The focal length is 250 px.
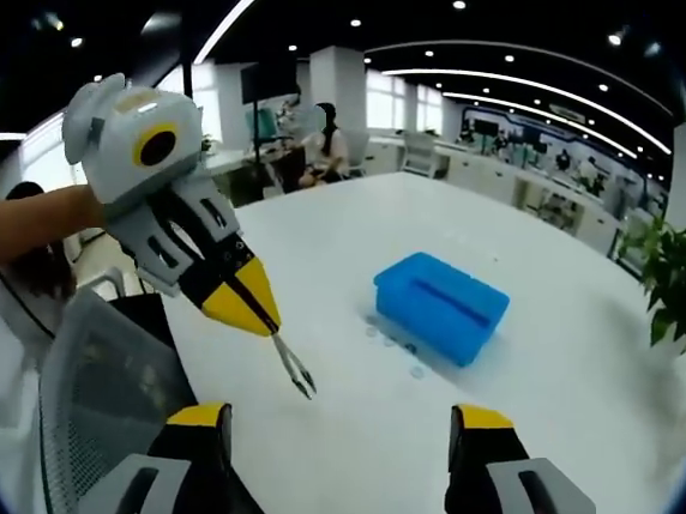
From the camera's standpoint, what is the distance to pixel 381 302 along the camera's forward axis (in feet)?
1.116

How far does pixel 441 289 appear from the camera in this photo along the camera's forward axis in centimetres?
37.9

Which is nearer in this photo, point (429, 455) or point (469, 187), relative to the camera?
point (429, 455)

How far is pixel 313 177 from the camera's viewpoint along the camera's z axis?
2.266 metres

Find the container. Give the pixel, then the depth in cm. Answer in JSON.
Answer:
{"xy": [443, 304], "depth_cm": 35.9}

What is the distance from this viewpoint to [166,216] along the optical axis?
13.8 cm

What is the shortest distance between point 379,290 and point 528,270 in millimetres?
387

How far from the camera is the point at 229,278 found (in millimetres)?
145

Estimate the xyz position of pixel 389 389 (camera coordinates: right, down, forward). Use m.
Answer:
(0.051, 0.142, 0.244)

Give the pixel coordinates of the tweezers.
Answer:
[293,368]

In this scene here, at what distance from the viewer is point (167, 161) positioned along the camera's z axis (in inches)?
4.29

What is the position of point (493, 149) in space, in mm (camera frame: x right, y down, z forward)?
(3186, -2409, 4399)

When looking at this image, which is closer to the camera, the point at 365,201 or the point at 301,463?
the point at 301,463

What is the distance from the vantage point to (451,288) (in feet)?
1.205

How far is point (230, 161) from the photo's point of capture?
196.4cm

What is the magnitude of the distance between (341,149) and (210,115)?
9.530ft

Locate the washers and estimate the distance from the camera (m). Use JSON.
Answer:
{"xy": [417, 370], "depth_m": 0.265}

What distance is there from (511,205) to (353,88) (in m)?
3.268

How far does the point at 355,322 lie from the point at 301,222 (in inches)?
14.47

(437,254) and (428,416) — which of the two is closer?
(428,416)
